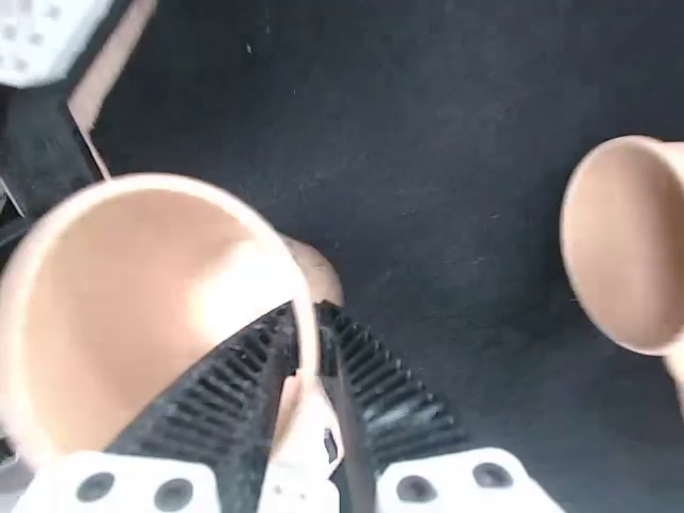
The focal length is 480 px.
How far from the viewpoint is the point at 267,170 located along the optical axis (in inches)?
7.58

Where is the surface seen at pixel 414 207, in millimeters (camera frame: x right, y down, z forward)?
(32, -17, 199)

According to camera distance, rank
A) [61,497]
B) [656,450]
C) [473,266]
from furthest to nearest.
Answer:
[656,450], [473,266], [61,497]

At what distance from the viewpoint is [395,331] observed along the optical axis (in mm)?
221

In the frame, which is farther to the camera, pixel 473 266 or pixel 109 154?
pixel 473 266

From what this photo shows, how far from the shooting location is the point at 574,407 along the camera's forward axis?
240mm

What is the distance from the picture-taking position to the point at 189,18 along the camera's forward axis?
17.1cm

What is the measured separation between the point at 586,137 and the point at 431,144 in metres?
0.06

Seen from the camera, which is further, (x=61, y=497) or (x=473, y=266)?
(x=473, y=266)

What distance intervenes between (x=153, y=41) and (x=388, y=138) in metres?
0.09

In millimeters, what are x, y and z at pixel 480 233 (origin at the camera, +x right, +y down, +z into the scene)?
(61, -7, 204)

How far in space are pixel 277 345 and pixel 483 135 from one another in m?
0.12

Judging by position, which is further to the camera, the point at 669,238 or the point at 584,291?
the point at 584,291

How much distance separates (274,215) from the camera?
19.9cm

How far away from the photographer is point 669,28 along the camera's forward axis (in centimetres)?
17.3

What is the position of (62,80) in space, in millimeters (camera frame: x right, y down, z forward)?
(-99, -61, 176)

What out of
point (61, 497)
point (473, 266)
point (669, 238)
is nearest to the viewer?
point (61, 497)

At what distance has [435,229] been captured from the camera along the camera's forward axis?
0.665 feet

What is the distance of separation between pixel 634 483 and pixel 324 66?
0.27 m

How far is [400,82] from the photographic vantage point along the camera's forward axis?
0.18 metres

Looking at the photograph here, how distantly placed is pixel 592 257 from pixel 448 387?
8.9 centimetres

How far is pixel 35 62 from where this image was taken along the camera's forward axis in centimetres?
15.8

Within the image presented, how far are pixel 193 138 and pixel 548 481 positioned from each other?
0.24 m
